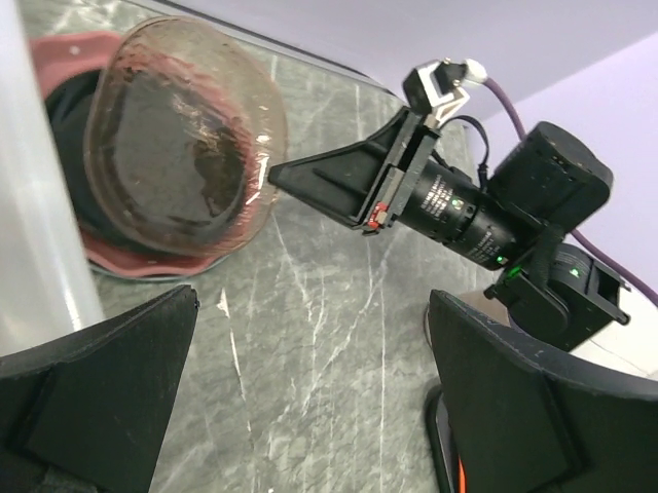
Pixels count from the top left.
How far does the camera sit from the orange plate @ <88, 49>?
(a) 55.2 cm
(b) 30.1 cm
(b)
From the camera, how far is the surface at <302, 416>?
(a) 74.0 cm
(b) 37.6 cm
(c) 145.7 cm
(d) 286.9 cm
(b)
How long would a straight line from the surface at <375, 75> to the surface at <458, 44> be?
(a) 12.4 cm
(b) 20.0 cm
(a)
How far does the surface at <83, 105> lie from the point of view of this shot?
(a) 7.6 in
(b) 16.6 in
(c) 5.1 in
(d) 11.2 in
(d)
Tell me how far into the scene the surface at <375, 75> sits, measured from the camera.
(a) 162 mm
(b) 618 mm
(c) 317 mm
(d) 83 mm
(b)
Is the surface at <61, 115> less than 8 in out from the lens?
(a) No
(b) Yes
(a)
